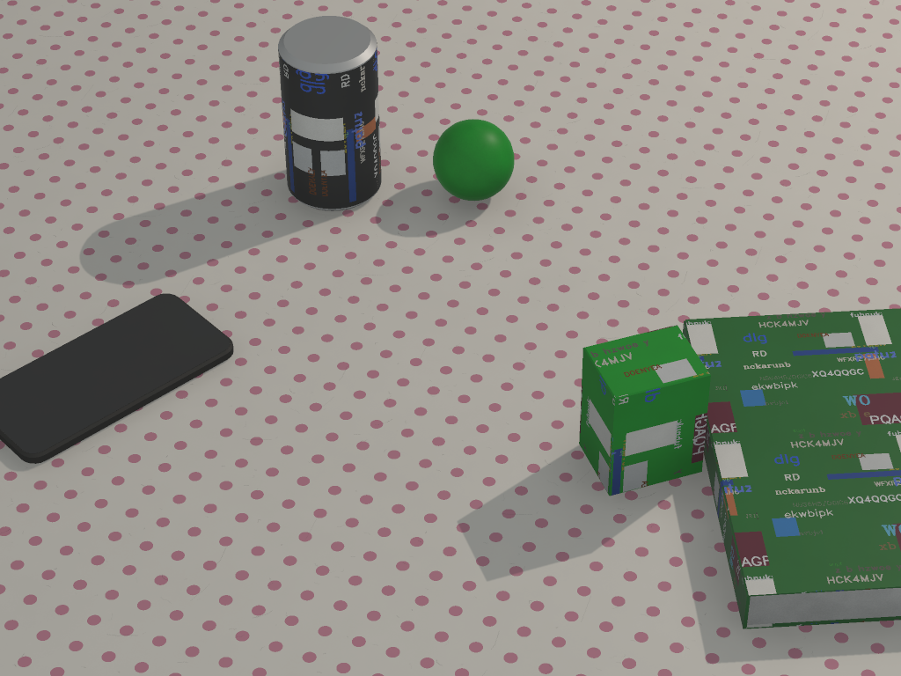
Prompt: How far from the camera would you say the point at (333, 166) is? [m]
Response: Roughly 1.53 m.

Prompt: Report the point-to-point distance between the can at pixel (331, 112) and the point at (494, 386). [m]
Response: It's about 0.22 m.

Prompt: From the camera, how far is the phone at pixel (106, 376)? [m]
Response: 1.42 m from the camera.

Prompt: Can you tell how far the point at (724, 485) is from the camera? [m]
Response: I'd say 1.32 m.

